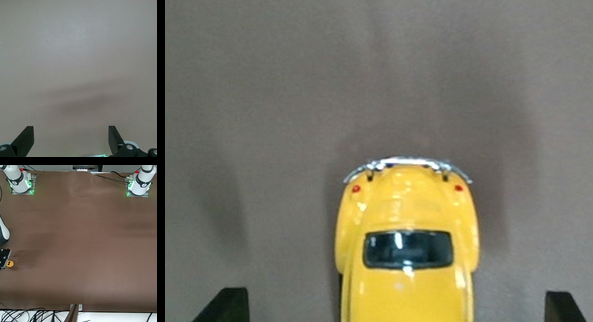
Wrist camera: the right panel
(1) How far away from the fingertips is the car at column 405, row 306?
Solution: Close to 2.3 cm.
